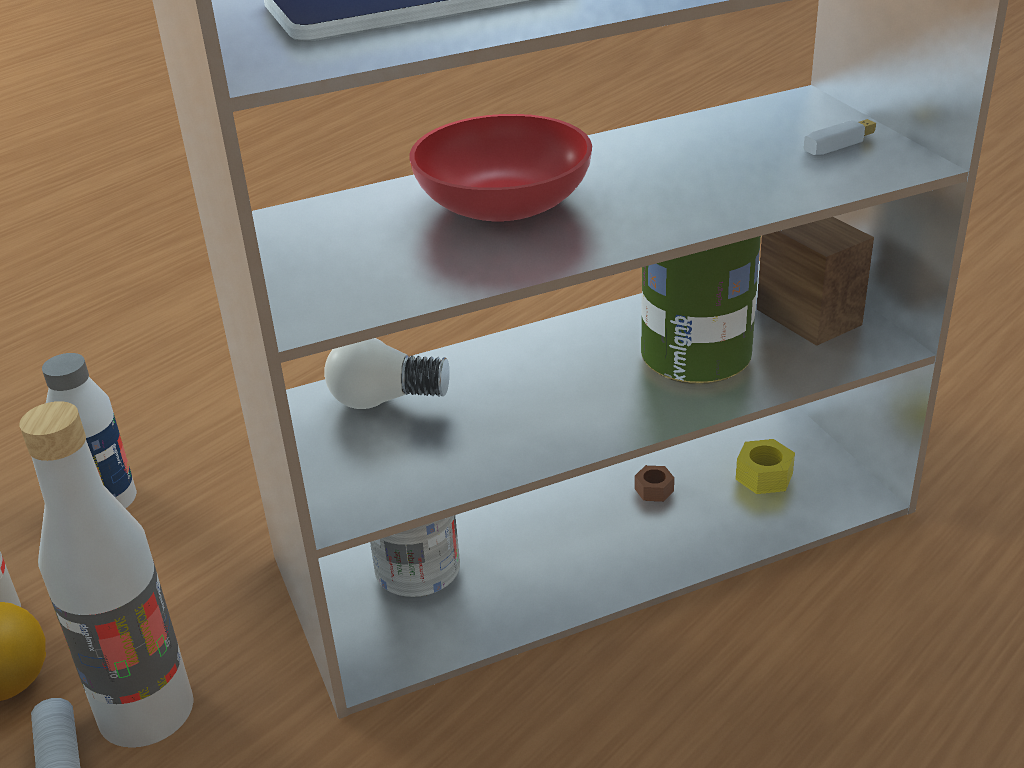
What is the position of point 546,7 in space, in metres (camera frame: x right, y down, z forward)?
(0.017, -0.190, 0.613)

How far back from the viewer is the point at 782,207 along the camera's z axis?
2.327 feet

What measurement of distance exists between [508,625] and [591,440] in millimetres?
148

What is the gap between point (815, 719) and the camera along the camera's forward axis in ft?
2.44

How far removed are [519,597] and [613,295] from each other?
417mm

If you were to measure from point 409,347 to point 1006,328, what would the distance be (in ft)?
1.76

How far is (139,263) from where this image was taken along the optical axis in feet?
4.16

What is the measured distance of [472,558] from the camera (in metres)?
0.87

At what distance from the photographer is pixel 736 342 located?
0.78 meters

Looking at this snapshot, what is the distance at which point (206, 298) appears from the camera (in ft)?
3.94

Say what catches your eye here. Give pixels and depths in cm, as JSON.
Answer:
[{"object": "bulb", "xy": [382, 374], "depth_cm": 76.7}, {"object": "can", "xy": [701, 313], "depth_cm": 76.2}]

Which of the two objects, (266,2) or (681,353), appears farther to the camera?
(681,353)

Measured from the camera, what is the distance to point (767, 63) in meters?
1.65

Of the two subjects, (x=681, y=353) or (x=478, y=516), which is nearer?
(x=681, y=353)

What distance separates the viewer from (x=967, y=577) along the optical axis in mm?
835

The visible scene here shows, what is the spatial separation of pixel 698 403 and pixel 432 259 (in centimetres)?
20.9

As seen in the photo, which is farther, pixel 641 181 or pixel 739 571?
pixel 739 571

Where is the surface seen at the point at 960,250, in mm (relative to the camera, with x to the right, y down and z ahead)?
(283, -84, 768)
